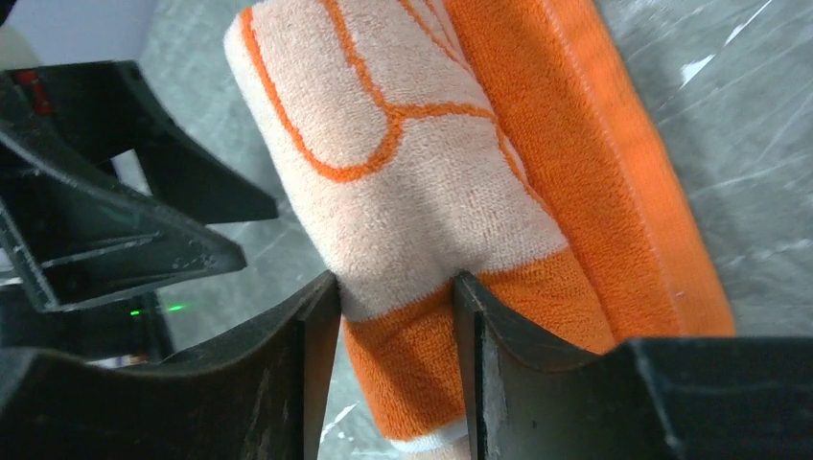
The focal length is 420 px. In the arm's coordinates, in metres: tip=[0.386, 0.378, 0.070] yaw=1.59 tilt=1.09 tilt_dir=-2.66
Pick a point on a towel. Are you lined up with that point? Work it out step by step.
Towel: pixel (458, 131)
Spot straight below the gripper: (398, 280)
Error right in the picture ≈ 0.025 m
Error up in the picture ≈ 0.051 m
Picture right, in the arm's axes = (cos(yaw), sin(yaw)) = (cos(1.59), sin(1.59)) = (-0.019, 1.000)
Picture up, in the arm's axes = (-sin(yaw), cos(yaw)) = (-1.000, -0.019)
Move = error right × picture right + error up × picture up = 0.025 × (-0.019, 1.000) + 0.051 × (-1.000, -0.019) = (-0.051, 0.024) m
New position = tip + move = (0.386, 0.378) + (-0.051, 0.024) = (0.335, 0.402) m
Length of the move = √((-0.051)² + 0.024²) = 0.056 m
Lined up (within 0.02 m)? 0.056 ≥ 0.02, so no
